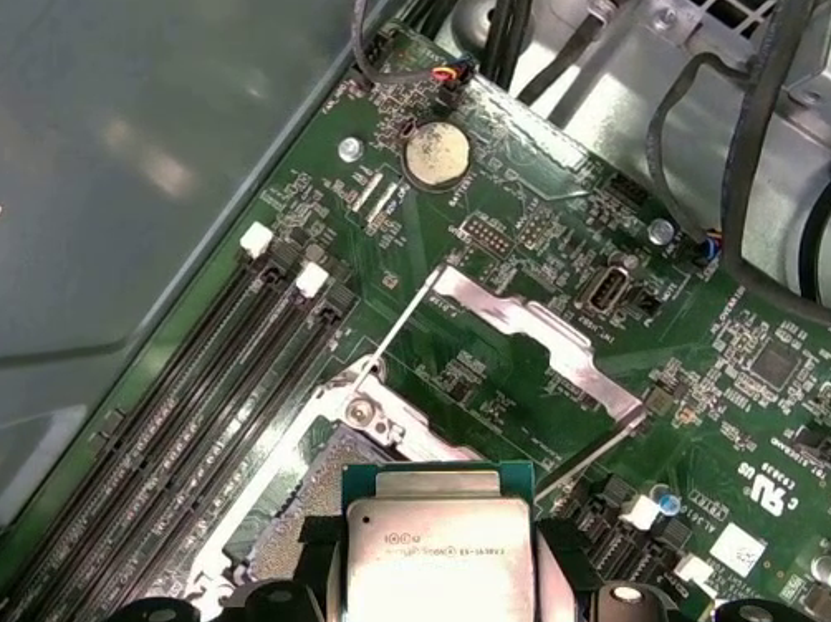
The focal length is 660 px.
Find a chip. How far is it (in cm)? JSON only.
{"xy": [775, 364], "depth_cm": 20.1}
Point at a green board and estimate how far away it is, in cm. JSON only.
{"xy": [540, 215], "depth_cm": 20.7}
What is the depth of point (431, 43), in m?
0.213
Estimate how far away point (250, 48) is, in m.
0.151
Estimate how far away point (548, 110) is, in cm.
22.4
